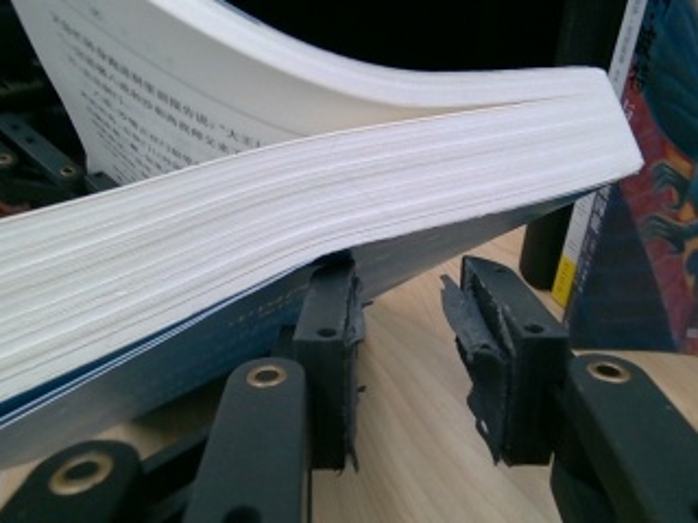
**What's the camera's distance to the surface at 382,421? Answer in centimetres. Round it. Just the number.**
26

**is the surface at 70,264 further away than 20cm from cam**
No.

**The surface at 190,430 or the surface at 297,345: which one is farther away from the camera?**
surface at 190,430

